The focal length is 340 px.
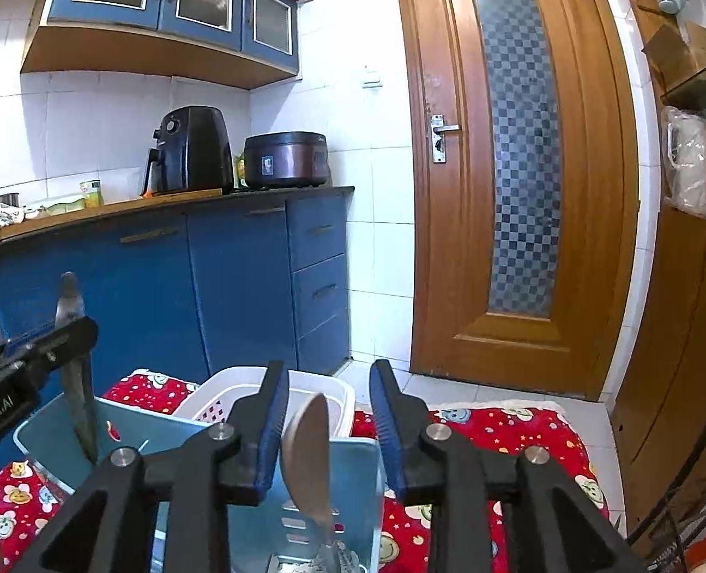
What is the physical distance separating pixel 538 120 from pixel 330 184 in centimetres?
86.8

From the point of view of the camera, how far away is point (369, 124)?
3.993 ft

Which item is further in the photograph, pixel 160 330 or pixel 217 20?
pixel 217 20

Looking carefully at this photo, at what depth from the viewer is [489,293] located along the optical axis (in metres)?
1.192

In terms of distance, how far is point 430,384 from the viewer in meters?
1.343

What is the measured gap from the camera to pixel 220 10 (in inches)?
31.41

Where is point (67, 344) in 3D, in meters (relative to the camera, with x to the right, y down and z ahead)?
(-0.144, 0.030, 0.123)

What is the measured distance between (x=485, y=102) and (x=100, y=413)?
1.272 m

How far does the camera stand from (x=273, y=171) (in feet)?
3.593

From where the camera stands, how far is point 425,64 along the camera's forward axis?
40.30 inches

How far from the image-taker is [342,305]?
4.683 feet

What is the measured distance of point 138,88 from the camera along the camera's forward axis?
0.879m

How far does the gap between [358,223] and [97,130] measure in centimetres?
108.0

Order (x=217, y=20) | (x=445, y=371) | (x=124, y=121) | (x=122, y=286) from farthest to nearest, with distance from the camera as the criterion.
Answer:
(x=445, y=371) > (x=124, y=121) > (x=217, y=20) > (x=122, y=286)

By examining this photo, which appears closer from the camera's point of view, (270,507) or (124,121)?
(270,507)

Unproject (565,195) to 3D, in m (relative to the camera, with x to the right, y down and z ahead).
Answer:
(0.749, -0.314, 0.971)

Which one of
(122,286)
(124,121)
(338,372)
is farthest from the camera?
(338,372)

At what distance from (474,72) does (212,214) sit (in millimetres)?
1006

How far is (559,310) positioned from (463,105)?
822mm

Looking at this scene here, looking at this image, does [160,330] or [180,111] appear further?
[180,111]

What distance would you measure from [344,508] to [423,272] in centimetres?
117.5

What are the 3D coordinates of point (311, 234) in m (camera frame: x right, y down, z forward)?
(-0.145, -0.181, 1.146)

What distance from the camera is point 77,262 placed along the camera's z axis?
0.449 meters
